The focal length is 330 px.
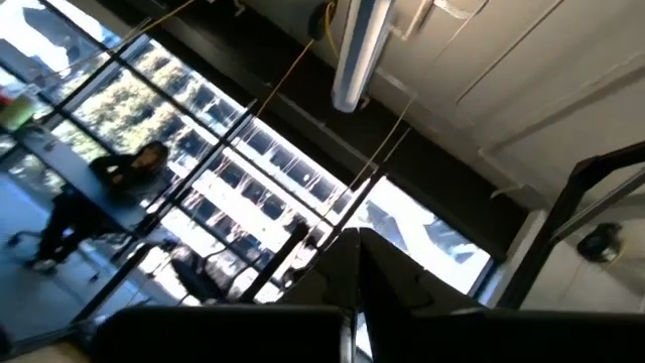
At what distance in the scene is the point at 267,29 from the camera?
3623 mm

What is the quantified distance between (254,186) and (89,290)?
67.00 inches

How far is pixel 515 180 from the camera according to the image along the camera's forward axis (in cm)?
322.9

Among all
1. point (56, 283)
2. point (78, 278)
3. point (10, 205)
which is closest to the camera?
point (56, 283)

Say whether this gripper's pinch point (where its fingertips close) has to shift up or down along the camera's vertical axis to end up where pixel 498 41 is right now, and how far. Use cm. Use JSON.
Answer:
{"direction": "up", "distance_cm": 99.1}

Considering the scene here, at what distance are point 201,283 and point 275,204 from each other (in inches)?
42.60

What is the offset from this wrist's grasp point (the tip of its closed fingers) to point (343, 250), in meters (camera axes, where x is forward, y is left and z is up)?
(-0.025, 0.006, 0.002)

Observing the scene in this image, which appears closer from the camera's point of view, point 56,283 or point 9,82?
point 56,283

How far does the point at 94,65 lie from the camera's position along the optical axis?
3672 millimetres

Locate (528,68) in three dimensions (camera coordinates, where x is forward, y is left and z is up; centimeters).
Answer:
(221.2, -139.0, 80.0)

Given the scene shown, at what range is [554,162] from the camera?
2.737 meters

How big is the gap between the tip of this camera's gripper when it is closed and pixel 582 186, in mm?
1026

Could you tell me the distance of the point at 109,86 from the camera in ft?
11.964

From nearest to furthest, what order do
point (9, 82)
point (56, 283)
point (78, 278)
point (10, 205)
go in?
point (56, 283), point (78, 278), point (10, 205), point (9, 82)

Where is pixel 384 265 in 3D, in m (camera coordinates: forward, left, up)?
(0.076, -0.014, -0.019)

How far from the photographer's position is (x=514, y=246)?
3.373 metres

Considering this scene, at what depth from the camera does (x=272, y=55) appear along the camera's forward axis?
3.549 meters

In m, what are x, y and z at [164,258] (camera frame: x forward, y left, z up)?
(3.031, 1.504, -0.689)

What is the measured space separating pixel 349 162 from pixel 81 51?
3.319 metres

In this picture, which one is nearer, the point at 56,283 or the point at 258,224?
the point at 56,283

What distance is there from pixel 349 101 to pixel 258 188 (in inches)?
63.33

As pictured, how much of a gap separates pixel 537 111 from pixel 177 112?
11.425 ft

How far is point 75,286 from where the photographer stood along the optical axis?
2.463m

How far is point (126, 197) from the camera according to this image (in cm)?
239.2

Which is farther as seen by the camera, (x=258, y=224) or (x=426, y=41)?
(x=258, y=224)

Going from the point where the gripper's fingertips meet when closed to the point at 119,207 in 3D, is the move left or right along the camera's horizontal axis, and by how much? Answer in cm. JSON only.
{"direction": "left", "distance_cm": 136.2}

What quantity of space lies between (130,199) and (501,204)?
3535 millimetres
